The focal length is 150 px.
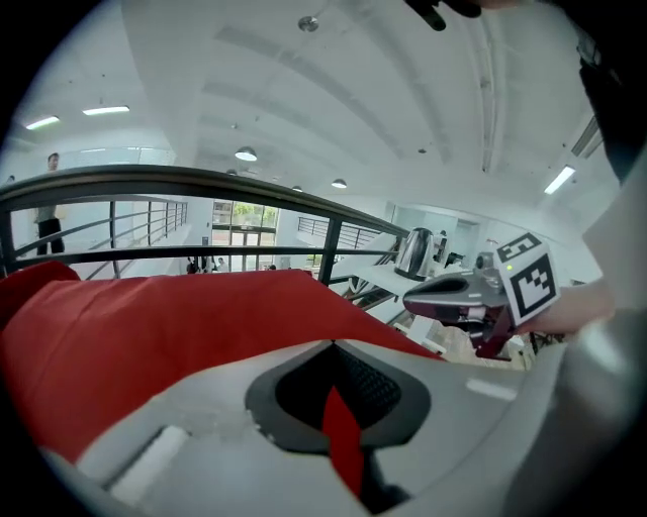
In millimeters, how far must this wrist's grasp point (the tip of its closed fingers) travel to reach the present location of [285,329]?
143

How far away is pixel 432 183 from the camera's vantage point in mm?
3988

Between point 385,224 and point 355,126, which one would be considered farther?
point 355,126

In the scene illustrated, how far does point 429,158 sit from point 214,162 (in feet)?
23.41

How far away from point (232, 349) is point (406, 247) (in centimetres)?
68.9

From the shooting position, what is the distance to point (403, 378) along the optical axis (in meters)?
0.06

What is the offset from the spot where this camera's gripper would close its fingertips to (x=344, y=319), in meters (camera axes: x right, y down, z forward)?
(0.020, 0.051, 0.168)

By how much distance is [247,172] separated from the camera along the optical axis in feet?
16.75

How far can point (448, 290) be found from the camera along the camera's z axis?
0.18 meters

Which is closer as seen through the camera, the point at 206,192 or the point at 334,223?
the point at 206,192

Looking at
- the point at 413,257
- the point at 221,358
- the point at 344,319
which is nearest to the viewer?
the point at 221,358

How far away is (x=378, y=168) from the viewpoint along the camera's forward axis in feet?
15.65

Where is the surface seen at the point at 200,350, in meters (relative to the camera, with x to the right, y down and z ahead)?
(-0.158, 0.107, 0.139)

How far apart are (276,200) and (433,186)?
17.917 ft

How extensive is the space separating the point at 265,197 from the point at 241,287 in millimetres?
315

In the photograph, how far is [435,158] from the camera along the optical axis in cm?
339.0

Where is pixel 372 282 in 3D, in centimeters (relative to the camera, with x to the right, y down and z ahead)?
(15.2, 6.3, 52.4)

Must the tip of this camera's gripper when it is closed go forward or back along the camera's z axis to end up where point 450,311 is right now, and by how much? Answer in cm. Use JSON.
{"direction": "forward", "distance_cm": 3.9}

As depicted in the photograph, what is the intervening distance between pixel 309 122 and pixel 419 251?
14.933ft

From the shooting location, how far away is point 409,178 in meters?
4.35

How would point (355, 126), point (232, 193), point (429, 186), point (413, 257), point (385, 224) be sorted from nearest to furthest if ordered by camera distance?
point (232, 193) < point (413, 257) < point (385, 224) < point (355, 126) < point (429, 186)

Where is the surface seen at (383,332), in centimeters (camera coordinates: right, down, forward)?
(9.7, 12.3, 25.3)

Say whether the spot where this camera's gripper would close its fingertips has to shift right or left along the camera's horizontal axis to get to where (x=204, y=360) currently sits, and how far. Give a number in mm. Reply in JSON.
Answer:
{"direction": "left", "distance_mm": 152}

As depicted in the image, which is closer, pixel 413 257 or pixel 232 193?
pixel 232 193

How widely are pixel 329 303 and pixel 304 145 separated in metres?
5.49

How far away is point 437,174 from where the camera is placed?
374.0 cm

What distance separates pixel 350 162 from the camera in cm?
484.6
